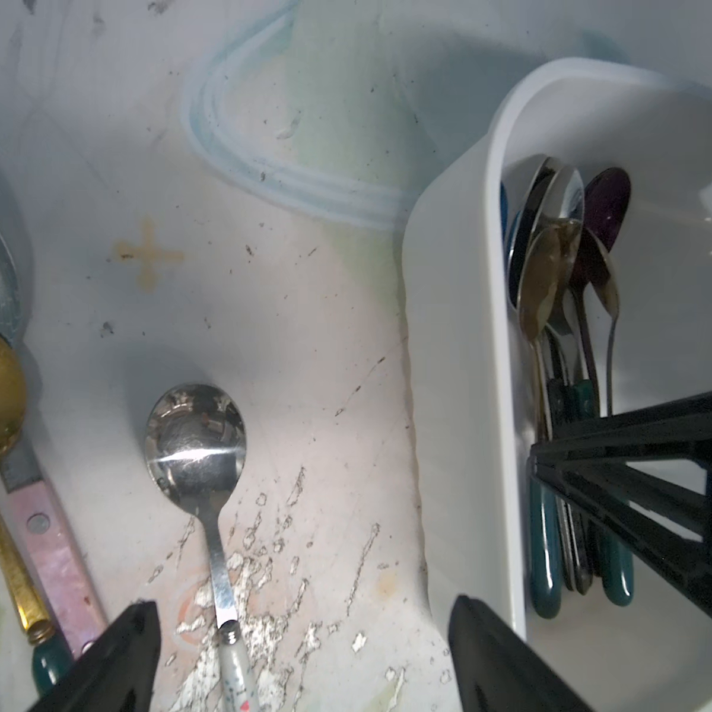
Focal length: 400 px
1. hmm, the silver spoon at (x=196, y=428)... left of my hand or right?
left
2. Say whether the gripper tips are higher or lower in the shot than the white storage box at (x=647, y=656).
Higher.
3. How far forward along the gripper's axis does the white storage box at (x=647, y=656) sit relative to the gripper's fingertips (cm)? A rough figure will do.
5
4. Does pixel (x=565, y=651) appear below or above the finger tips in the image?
Below.
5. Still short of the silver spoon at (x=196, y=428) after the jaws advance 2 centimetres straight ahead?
Yes.
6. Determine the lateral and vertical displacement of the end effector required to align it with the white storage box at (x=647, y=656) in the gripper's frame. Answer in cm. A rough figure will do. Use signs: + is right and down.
[17, 11]
